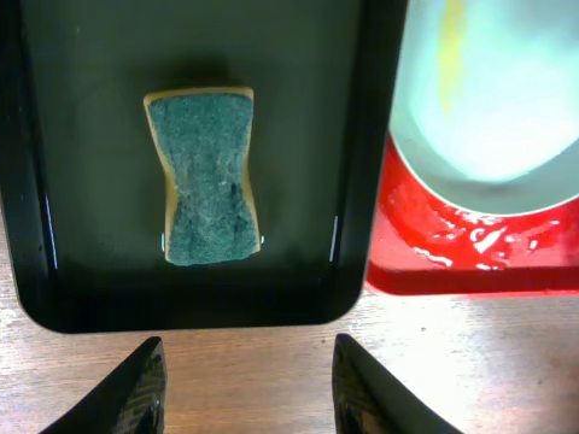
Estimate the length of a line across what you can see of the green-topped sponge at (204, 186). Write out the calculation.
True size ≈ 9.2 cm
Edges: (198, 89), (209, 263)
Size in pixels = √((209 − 198)² + (263 − 89)²) = 174 px
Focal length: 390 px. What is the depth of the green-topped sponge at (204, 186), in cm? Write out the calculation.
Depth = focal length × true size / size in pixels = 390 × 9.2 / 174 = 20.6 cm
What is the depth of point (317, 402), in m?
0.308
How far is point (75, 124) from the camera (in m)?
0.214
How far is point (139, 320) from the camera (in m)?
0.225
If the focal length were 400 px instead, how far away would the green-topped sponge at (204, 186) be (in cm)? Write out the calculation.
Depth = focal length × true size / size in pixels = 400 × 9.2 / 174 = 21.1 cm
